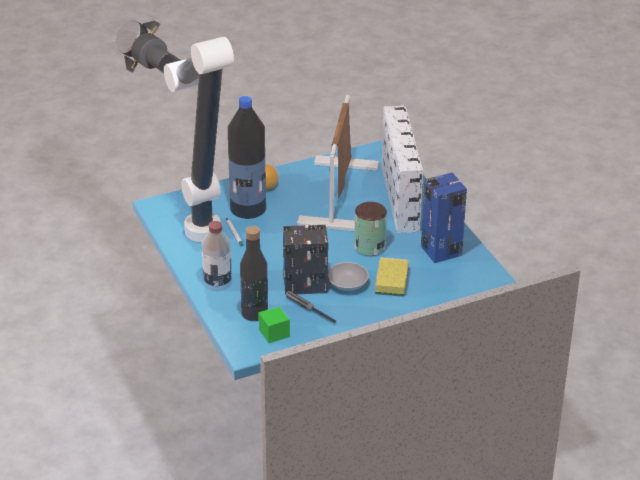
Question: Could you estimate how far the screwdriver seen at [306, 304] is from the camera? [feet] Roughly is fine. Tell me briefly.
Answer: It's about 12 ft away.

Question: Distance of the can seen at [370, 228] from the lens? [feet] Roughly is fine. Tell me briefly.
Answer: 12 ft or so.

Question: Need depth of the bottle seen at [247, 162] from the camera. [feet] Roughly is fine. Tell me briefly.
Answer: That's 12 ft.

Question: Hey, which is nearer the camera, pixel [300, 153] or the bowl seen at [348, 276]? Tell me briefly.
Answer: The bowl seen at [348, 276].

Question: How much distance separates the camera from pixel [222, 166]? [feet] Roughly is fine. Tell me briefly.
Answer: 17 ft or so.

